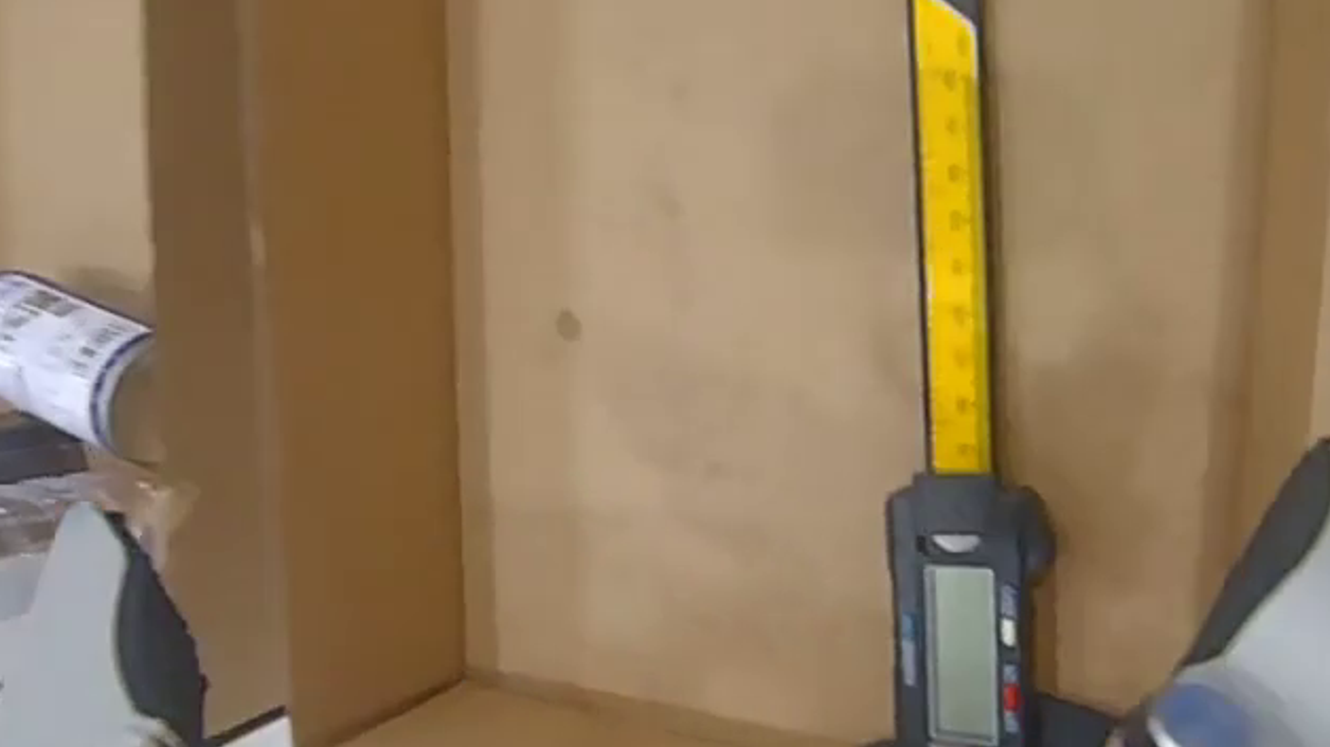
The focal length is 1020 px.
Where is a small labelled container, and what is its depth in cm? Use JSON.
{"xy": [47, 350], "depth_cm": 31.5}
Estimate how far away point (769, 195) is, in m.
0.244
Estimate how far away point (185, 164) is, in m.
0.262
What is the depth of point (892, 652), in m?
0.246
